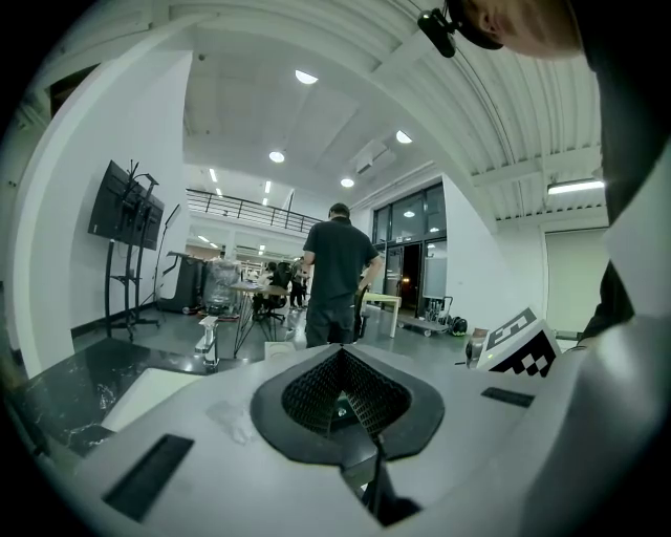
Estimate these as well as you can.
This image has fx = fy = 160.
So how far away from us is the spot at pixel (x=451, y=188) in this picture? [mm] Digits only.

3507

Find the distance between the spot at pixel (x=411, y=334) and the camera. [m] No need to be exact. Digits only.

2.94

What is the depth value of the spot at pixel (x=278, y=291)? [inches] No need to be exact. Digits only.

65

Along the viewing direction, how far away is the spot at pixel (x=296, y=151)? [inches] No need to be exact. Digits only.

181

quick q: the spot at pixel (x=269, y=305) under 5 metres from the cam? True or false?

True

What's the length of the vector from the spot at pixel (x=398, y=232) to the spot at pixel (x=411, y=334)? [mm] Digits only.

3631

